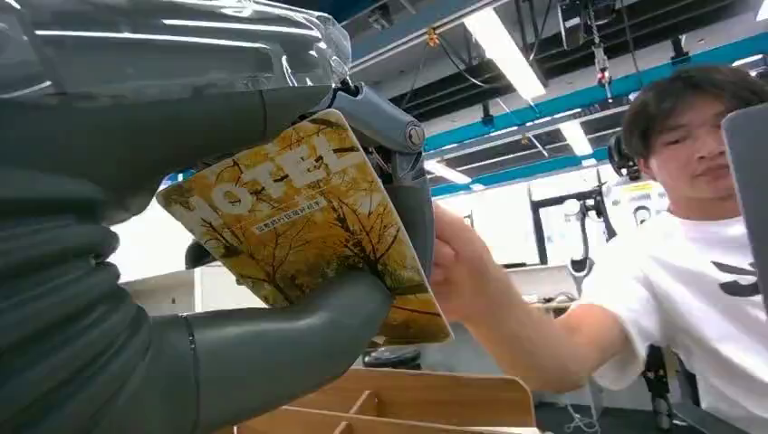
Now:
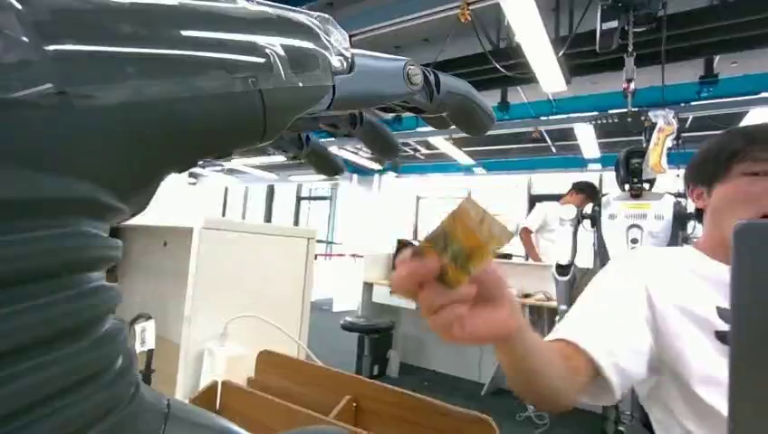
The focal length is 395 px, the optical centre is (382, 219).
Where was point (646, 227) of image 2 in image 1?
[652, 207]
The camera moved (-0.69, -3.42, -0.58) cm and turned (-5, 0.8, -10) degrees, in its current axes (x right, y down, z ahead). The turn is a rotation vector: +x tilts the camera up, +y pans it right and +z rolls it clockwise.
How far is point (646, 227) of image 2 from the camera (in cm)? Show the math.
In image 1: (652, 207)
Lens distortion: small
Corrected for the turn = (652, 207) rotated by (5, -0.8, 10) degrees = (645, 219)
Parallax in y = 219 − 227 = -8 px, too small to triangulate
Estimated depth ≈ 182.7 cm
